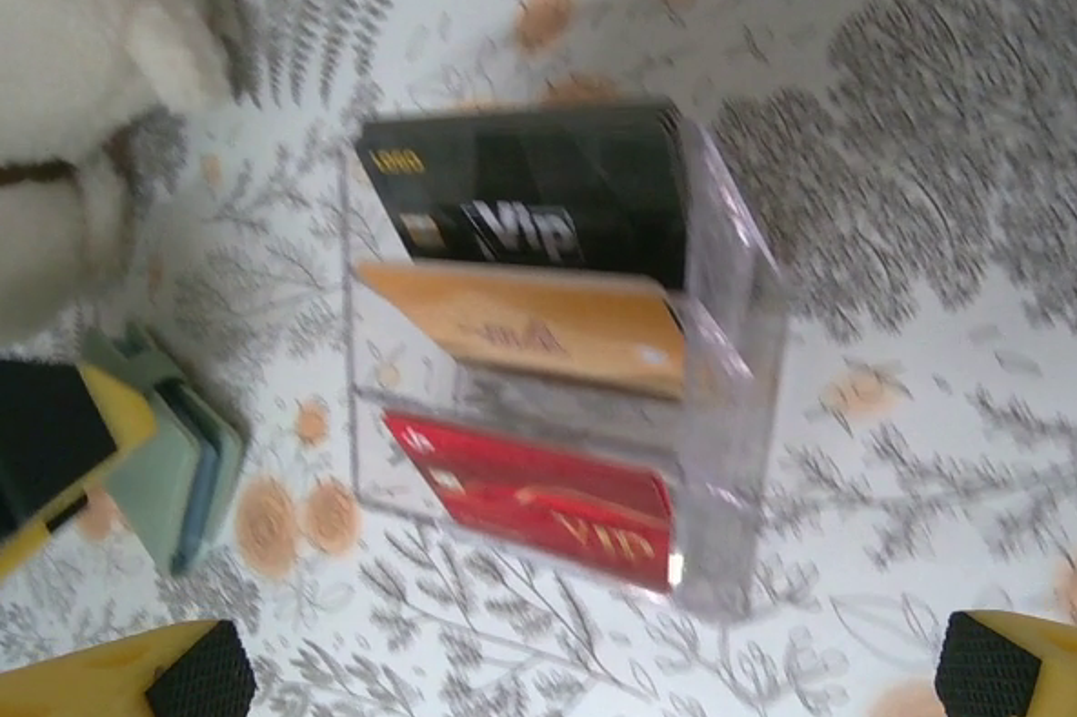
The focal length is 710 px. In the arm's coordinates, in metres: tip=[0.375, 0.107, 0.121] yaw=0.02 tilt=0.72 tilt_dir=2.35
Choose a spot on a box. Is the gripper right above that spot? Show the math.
Box: at (628, 483)
Going straight down, the gripper lands at: (806, 532)
Gap right in the picture ≈ -0.029 m
Gap up in the picture ≈ 0.017 m
Picture right, in the arm's axes = (cos(yaw), sin(yaw)) = (cos(0.02), sin(0.02)) = (1.000, 0.020)
Picture up, in the arm's axes = (-sin(yaw), cos(yaw)) = (-0.020, 1.000)
Move = gap right × picture right + gap up × picture up = -0.029 × (1.000, 0.020) + 0.017 × (-0.020, 1.000) = (-0.029, 0.016) m
Goal = tip + move = (0.375, 0.107) + (-0.029, 0.016) = (0.346, 0.123) m
Length of the move = √((-0.029)² + 0.016²) = 0.033 m
Lined up (within 0.02 m)? 0.033 ≥ 0.02, so no
